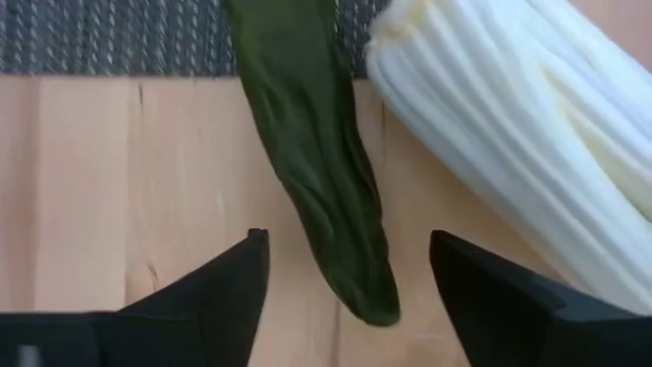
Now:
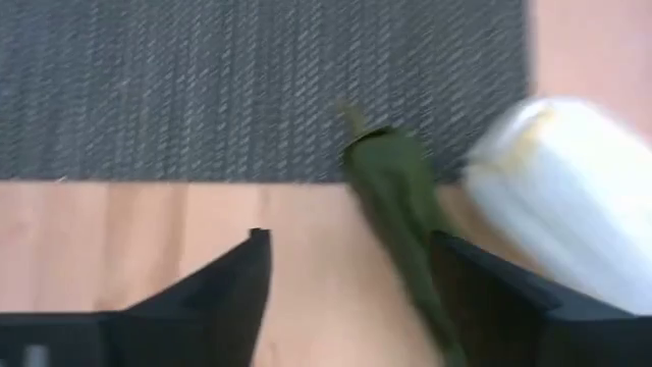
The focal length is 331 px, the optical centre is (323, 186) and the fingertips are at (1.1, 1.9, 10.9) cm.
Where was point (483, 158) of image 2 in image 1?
[385, 23]
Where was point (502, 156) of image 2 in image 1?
[405, 12]
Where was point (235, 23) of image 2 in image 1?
out of view
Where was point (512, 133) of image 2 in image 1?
out of view
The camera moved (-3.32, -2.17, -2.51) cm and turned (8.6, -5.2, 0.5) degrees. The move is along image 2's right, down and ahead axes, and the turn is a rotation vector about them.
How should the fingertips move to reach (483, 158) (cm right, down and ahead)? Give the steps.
Same point in image 1: (385, 23)
Lens distortion: small
With the camera's turn undone = (385, 23) rotated by (-8.6, 5.2, -0.5) degrees = (411, 78)
Disparity in y = 78 - 158 = -80 px
Pixels from centre = 78 - 186 = -108 px
Depth = (focal length × move down - pixels from centre × move ahead) / disparity = (331 × (-2.17) - (-108) × (-2.51)) / (-80) = (-718.27 - 271.08) / (-80) = -989.35 / (-80) = 12.4 cm
Right of the camera = (x - centre x) × depth / focal length = (483 - 323) × 12.4 / 331 = 6.0 cm
Down from the camera = (y - centre y) × depth / focal length = (158 - 186) × 12.4 / 331 = -1.0 cm
Offset = (right, down, depth) - fingertips = (6.0, -1.0, 12.4) - (1.1, 1.9, 10.9) = (4.9, -2.9, 1.5) cm
If I closed now, would that point be between the fingertips? no
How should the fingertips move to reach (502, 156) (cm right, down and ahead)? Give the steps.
Same point in image 1: (405, 12)
Lens distortion: small
With the camera's turn undone = (405, 12) rotated by (-8.6, 5.2, -0.5) degrees = (430, 67)
Disparity in y = 67 - 156 = -89 px
Pixels from centre = 67 - 186 = -119 px
Depth = (focal length × move down - pixels from centre × move ahead) / disparity = (331 × (-2.17) - (-119) × (-2.51)) / (-89) = (-718.27 - 298.69) / (-89) = -1016.96 / (-89) = 11.4 cm
Right of the camera = (x - centre x) × depth / focal length = (502 - 323) × 11.4 / 331 = 6.2 cm
Down from the camera = (y - centre y) × depth / focal length = (156 - 186) × 11.4 / 331 = -1.0 cm
Offset = (right, down, depth) - fingertips = (6.2, -1.0, 11.4) - (1.1, 1.9, 10.9) = (5.1, -2.9, 0.5) cm
If I closed now, would that point be between the fingertips? no
